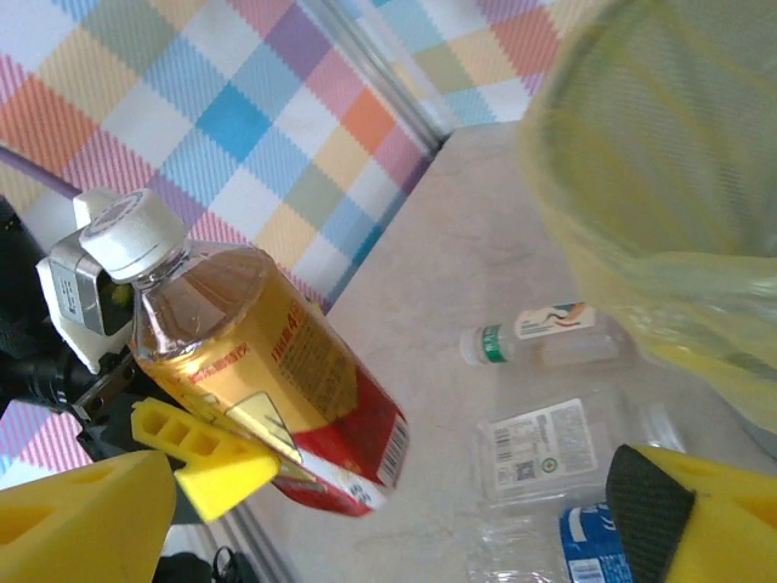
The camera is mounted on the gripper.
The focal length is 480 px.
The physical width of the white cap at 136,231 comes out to 3 cm.
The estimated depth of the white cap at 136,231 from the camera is 15 cm.
